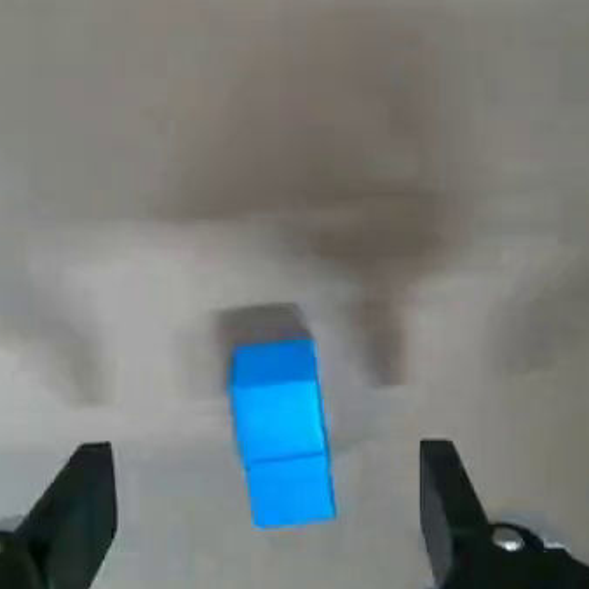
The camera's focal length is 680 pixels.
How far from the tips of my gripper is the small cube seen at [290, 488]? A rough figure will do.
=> It measures 1 cm.
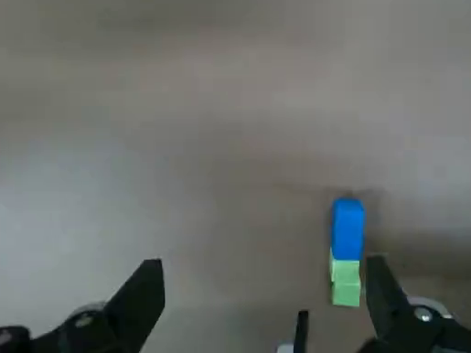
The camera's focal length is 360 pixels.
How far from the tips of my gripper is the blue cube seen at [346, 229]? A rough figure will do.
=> It measures 10 cm.
